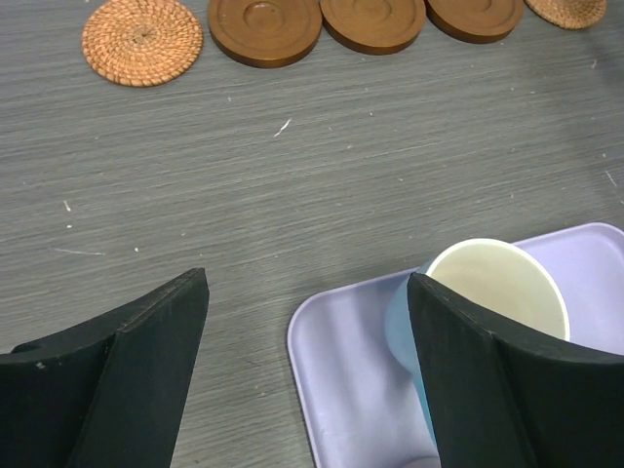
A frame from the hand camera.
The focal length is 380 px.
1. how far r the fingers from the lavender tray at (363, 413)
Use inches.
6.5
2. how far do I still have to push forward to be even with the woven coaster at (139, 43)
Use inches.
10.7
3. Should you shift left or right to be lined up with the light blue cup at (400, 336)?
right
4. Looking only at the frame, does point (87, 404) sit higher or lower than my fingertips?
Lower
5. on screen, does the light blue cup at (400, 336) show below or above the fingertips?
Below
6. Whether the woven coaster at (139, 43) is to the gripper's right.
No
